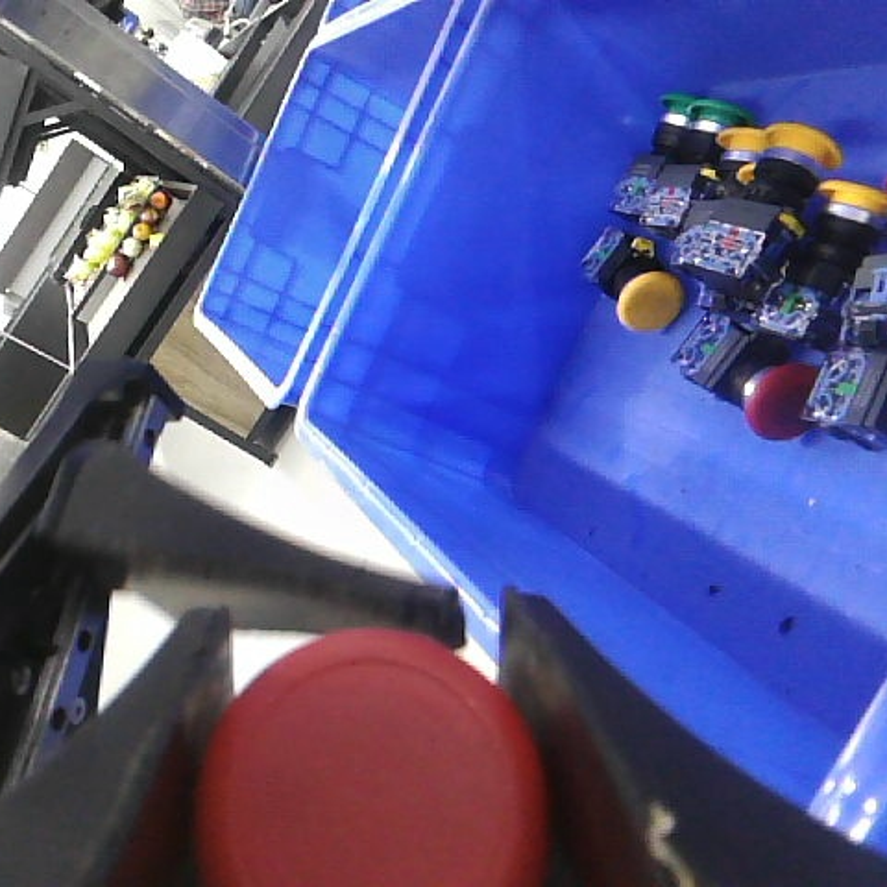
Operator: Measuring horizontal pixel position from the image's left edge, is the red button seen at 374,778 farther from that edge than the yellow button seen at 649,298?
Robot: no
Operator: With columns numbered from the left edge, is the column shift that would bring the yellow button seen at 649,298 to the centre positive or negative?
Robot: negative
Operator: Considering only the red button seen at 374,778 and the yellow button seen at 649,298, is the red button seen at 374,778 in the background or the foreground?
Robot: the foreground
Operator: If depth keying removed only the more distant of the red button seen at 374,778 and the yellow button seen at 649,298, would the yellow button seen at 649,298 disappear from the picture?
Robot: yes
